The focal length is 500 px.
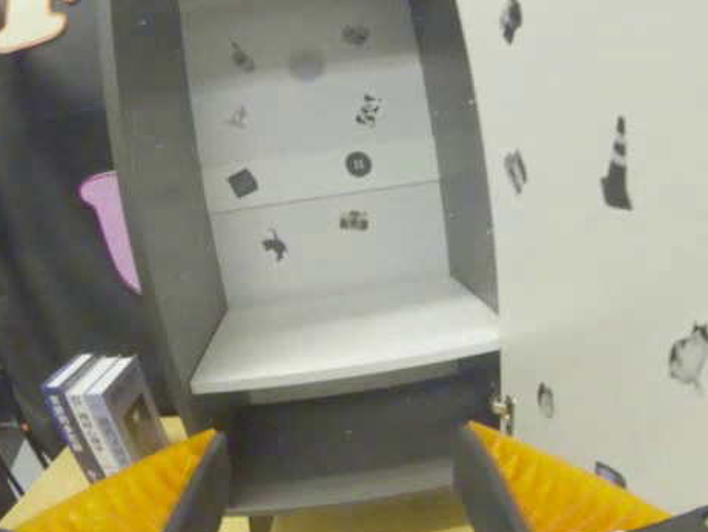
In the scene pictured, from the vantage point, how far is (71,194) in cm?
24.5

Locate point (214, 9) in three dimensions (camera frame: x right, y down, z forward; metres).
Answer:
(-0.064, -0.135, 0.198)

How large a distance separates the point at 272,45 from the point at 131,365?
0.607 ft

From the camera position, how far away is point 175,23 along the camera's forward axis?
7.36 inches

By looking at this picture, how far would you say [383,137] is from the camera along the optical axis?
8.93 inches

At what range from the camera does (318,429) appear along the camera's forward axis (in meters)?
0.207

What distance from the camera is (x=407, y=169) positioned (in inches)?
9.08

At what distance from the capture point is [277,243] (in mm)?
230

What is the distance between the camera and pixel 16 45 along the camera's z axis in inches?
8.45

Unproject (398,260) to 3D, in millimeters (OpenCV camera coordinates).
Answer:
(21, -3, 237)

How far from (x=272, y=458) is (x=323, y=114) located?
0.570 ft

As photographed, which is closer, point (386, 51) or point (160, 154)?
point (160, 154)

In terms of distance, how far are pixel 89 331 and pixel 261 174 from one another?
0.150 metres

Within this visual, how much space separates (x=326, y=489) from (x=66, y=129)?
0.241m

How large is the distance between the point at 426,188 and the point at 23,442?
31.1 cm

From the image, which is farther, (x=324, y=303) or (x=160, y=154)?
(x=324, y=303)

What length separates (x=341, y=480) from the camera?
169mm

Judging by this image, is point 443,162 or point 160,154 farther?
point 443,162

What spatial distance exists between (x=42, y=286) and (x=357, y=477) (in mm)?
209

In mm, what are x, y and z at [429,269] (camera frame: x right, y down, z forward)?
(36, 2, 239)

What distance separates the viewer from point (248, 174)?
0.222 metres
